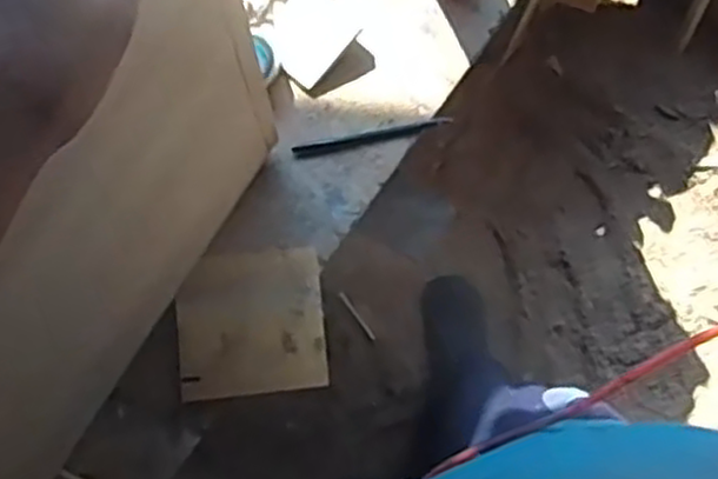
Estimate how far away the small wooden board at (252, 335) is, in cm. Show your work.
Opposite edges: (252, 252), (252, 396)
True span parallel to the image plane ≈ 12.7 cm
Apparent span = 396 − 252 = 144 px
Focal length ≈ 840 px
Depth = focal length × true span / apparent span = 840 × 12.7 / 144 = 74.1 cm
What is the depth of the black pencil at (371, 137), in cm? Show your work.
Opposite edges: (291, 153), (450, 120)
True span parallel to the image plane ≈ 15.3 cm
Apparent span = √((450 − 291)² + (153 − 120)²) = 162 px
Depth = focal length × true span / apparent span = 840 × 15.3 / 162 = 79.3 cm
